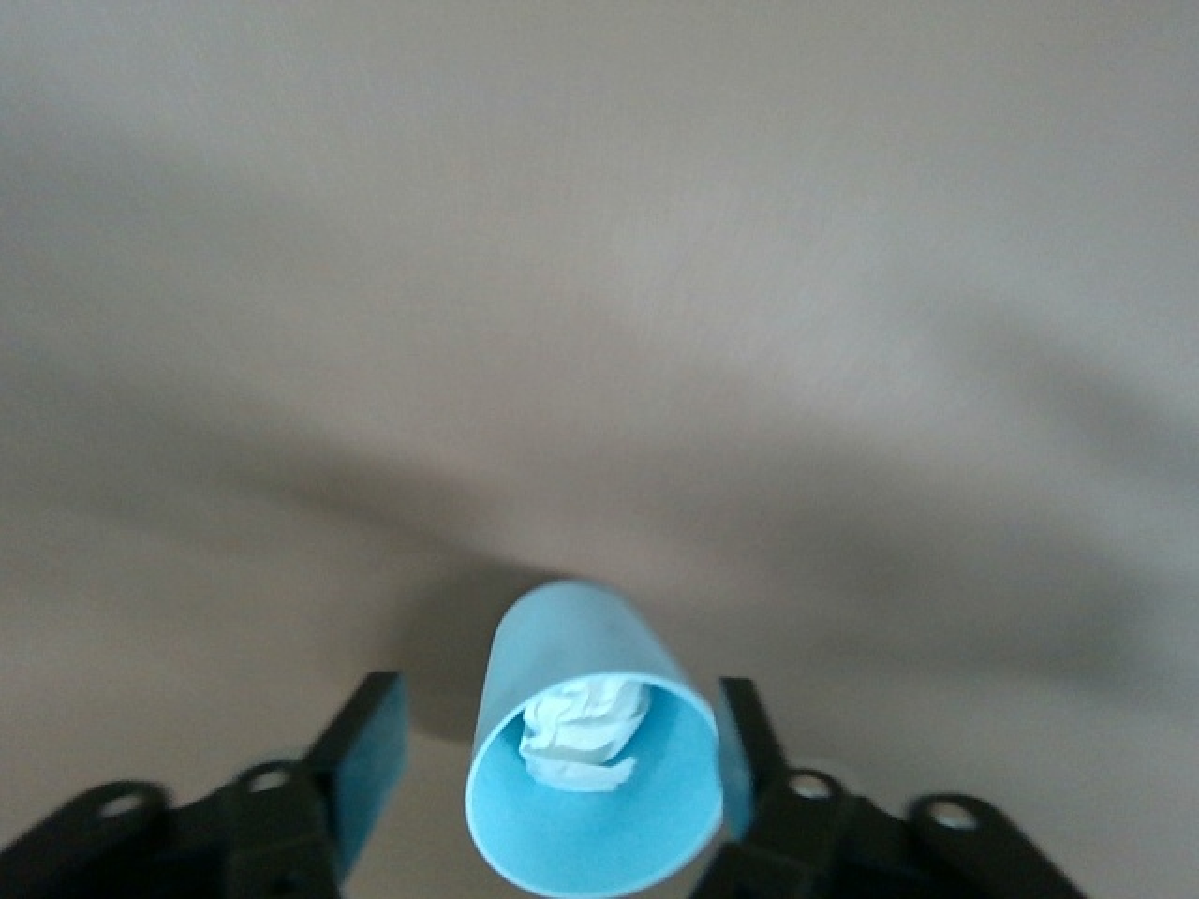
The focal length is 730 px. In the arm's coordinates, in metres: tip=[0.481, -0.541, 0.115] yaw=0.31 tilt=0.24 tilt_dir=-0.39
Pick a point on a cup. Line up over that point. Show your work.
Cup: pixel (591, 768)
Going straight down, the gripper lands at: (548, 678)
Gap right in the image: about 0.015 m
Gap up in the image: about -0.052 m
Image right, in the arm's axes = (cos(yaw), sin(yaw)) = (cos(0.31), sin(0.31)) = (0.952, 0.305)
Image up, in the arm's axes = (-sin(yaw), cos(yaw)) = (-0.305, 0.952)
Move = gap right * image right + gap up * image up = 0.015 * (0.952, 0.305) + (-0.052) * (-0.305, 0.952) = (0.030, -0.045) m
Goal = tip + move = (0.481, -0.541) + (0.030, -0.045) = (0.511, -0.586) m
Length of the move = sqrt(0.030^2 + (-0.045)^2) = 0.054 m
Lined up before the move (within 0.02 m)? 0.054 >= 0.02, so no
